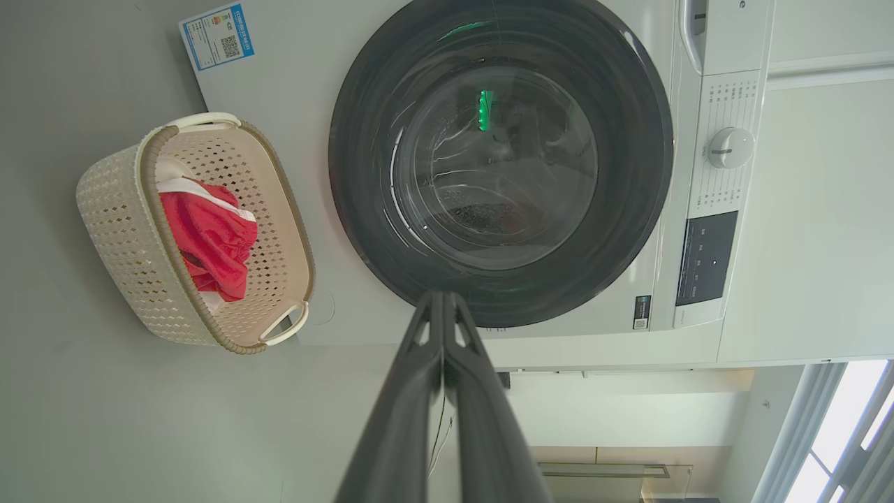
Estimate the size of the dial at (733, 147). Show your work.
True span ~ 6.1 cm
Endpoints: (709, 146), (754, 149)
Apparent span = sqrt((754 - 709)**2 + (149 - 146)**2) = 45 px
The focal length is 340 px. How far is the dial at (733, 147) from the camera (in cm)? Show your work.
Depth = focal length * true span / apparent span = 340 * 6.1 / 45 = 46.1 cm
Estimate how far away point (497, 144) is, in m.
0.494
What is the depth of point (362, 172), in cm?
47.4
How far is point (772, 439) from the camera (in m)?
2.126
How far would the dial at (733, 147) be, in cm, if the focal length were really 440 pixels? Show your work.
Depth = focal length * true span / apparent span = 440 * 6.1 / 45 = 59.6 cm
